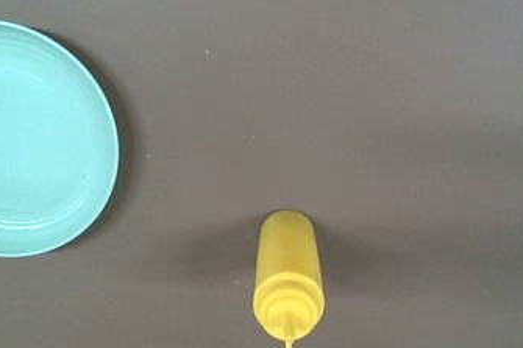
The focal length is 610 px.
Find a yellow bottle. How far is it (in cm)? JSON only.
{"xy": [289, 301], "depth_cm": 38.7}
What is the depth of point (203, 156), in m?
0.517
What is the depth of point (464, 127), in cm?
51.2
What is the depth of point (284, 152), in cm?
51.7
